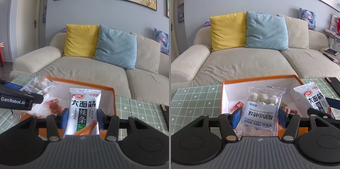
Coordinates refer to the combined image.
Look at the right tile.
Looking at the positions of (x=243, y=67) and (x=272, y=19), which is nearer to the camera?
(x=243, y=67)

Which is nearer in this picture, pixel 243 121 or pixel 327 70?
pixel 243 121

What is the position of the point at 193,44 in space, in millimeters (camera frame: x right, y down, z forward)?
(-768, -491, 946)

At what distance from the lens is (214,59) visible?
0.73 m

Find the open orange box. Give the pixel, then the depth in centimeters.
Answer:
(221,98), 27.6 centimeters

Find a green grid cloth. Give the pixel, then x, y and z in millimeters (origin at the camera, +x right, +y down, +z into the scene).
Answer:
[192,98], at (-321, 71, 412)

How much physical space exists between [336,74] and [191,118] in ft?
3.60

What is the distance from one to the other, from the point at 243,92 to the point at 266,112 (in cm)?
26.0

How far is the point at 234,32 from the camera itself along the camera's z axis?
34.38 inches

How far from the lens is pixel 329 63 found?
0.77 metres

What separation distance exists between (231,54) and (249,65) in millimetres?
254

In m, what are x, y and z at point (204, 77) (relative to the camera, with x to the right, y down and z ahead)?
(-0.324, -0.043, 0.555)

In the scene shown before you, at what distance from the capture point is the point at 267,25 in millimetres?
835

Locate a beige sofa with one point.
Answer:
(246, 65)

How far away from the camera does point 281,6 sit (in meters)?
0.98

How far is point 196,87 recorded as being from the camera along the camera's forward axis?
1.583ft

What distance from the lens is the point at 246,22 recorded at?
0.84 metres

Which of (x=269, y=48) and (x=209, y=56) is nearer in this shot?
(x=209, y=56)

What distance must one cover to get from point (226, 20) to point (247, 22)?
20.7 cm

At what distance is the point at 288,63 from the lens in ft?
2.45
